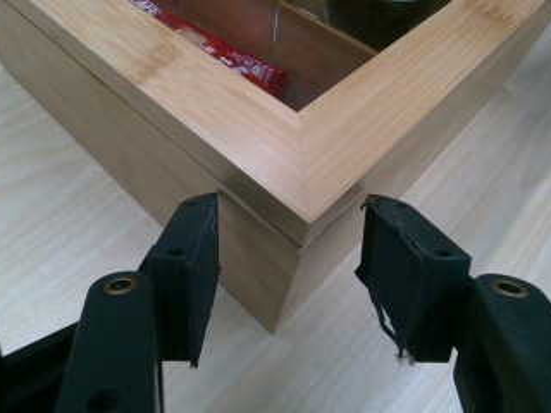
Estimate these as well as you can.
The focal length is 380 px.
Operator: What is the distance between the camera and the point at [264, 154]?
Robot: 79 mm.
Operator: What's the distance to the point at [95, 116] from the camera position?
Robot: 137 mm.
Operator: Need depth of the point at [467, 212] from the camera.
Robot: 193 mm.
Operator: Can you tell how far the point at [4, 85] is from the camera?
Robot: 216 mm.
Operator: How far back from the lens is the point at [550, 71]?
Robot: 266 mm.
